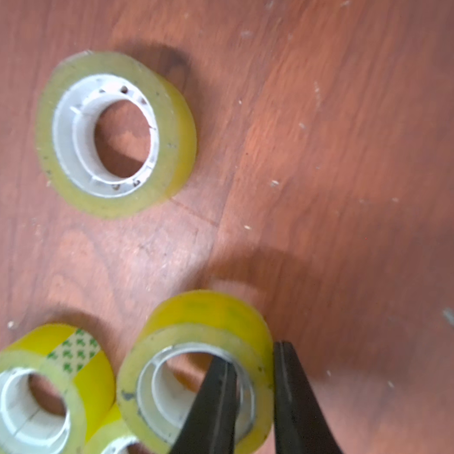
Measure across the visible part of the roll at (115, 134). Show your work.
Physical size ≈ 4.7 cm
Edges: (78, 208), (148, 69)
Apparent size = √((148 − 78)² + (208 − 69)²) = 156 px
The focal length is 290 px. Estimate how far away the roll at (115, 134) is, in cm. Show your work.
Depth = focal length × physical size ÷ apparent size = 290 × 4.7 ÷ 156 = 8.7 cm
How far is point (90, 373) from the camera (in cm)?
10.9
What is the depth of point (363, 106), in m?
0.10
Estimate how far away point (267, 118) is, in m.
0.10
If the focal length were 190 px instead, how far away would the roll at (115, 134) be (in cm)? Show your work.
Depth = focal length × physical size ÷ apparent size = 190 × 4.7 ÷ 156 = 5.7 cm
